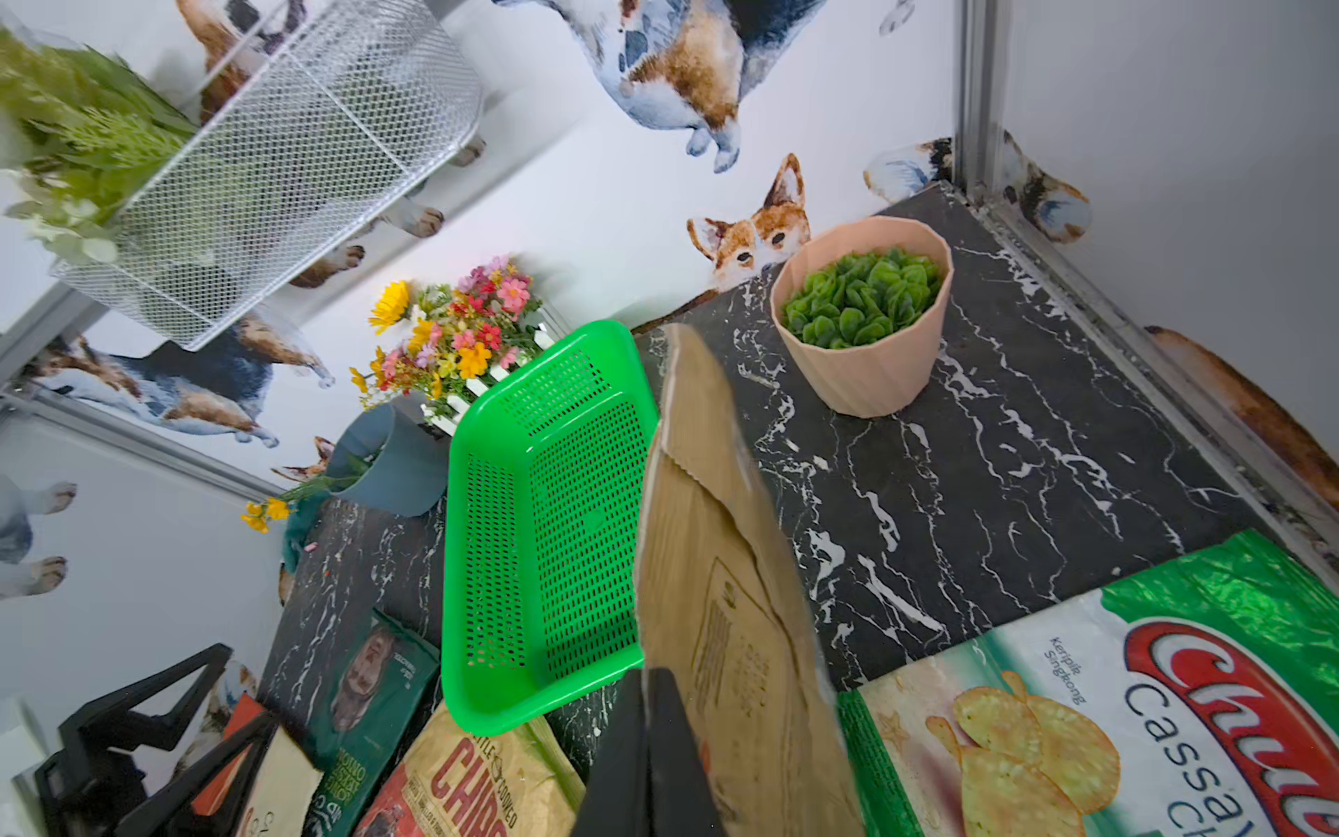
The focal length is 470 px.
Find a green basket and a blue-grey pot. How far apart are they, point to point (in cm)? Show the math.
Green basket: at (551, 443), depth ≈ 65.4 cm
Blue-grey pot: at (402, 486), depth ≈ 66.3 cm
Difference across the image ≈ 22.0 cm
Depth difference = 66.3 − 65.4 = 0.9 cm
Total distance = √(difference across the image² + depth difference²) = √(22.0² + 0.9²) = 22.0 cm
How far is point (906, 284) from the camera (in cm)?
36.0
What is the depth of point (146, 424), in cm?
73.8
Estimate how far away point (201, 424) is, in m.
0.752
